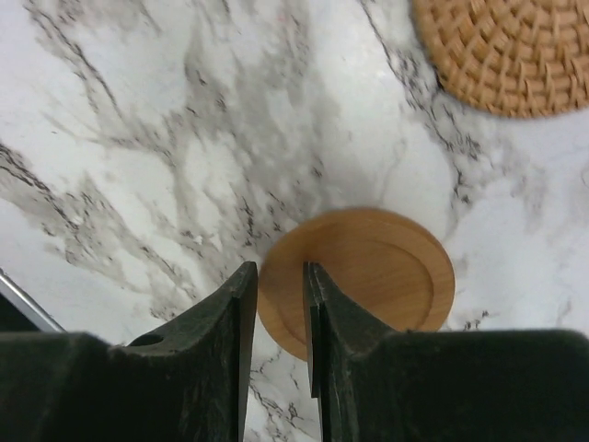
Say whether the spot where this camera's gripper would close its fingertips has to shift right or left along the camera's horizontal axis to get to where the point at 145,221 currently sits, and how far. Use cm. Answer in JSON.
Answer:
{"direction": "left", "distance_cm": 5.7}

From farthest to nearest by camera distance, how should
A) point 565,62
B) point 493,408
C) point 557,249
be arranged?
point 557,249, point 565,62, point 493,408

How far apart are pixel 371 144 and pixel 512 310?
112mm

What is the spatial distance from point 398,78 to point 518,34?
0.038m

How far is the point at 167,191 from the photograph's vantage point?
14.7 cm

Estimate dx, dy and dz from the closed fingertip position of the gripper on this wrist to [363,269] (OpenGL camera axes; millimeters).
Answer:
(36, -2, -6)

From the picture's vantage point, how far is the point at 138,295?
0.175m

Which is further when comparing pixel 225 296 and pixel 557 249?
pixel 557 249

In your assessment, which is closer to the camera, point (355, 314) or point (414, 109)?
point (355, 314)

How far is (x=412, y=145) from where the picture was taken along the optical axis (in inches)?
5.35

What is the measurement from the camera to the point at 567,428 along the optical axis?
29 mm

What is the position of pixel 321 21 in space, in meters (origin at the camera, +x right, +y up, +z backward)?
(0.008, 0.065, -0.116)

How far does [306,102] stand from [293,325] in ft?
0.325

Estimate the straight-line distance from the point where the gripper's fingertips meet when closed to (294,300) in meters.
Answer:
0.021

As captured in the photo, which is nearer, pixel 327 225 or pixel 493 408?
pixel 493 408

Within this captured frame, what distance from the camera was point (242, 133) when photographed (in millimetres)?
135

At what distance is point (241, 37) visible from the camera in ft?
0.390

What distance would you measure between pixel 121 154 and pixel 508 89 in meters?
0.142

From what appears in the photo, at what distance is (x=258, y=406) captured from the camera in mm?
215

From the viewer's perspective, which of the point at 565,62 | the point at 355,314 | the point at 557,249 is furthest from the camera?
the point at 557,249

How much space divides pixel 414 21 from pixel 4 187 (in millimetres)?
169

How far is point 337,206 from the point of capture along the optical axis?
14.9 cm

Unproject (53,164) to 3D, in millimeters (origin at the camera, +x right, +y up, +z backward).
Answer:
(-96, 23, -142)

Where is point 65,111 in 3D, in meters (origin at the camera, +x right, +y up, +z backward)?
(-0.085, 0.041, -0.132)

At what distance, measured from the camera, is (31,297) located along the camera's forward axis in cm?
17.7

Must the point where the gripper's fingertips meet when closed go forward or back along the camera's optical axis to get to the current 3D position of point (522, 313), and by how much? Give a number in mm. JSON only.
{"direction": "forward", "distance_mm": 26}

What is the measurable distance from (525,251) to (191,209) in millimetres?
146
